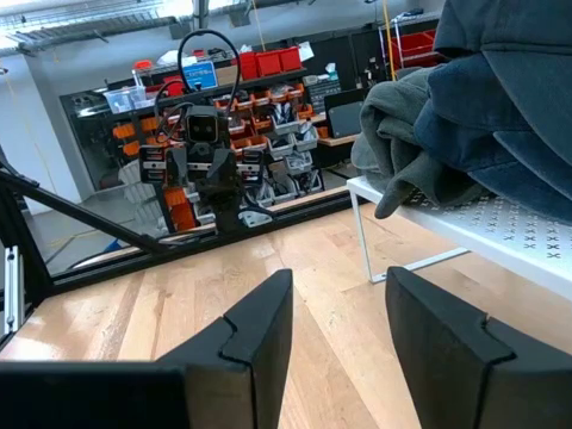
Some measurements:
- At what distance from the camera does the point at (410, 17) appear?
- Approximately 514.5 centimetres.
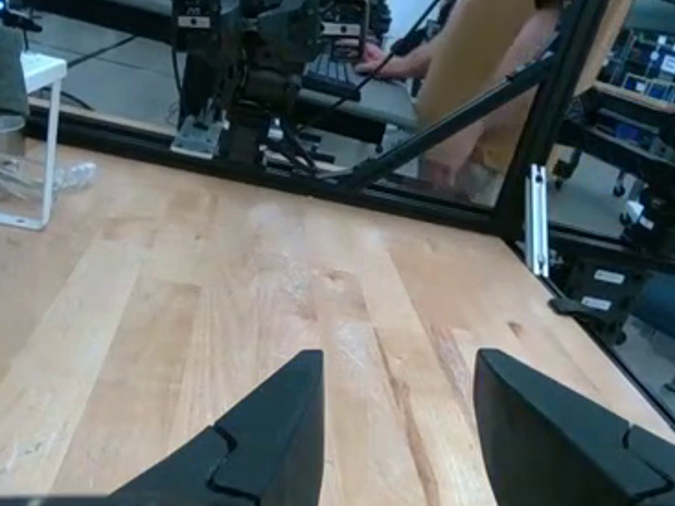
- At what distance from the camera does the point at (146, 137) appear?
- Approximately 75.1 centimetres.
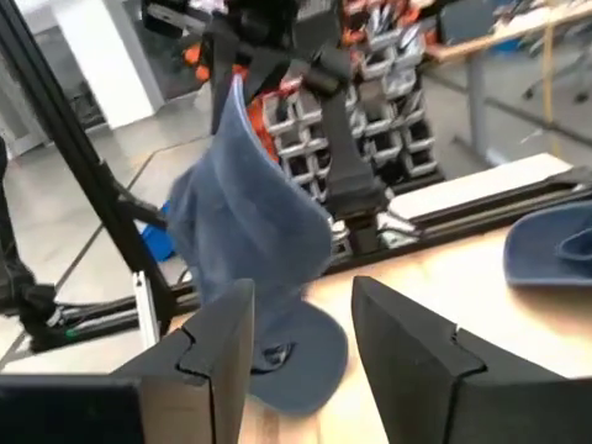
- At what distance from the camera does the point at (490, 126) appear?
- Approximately 296.0 centimetres.
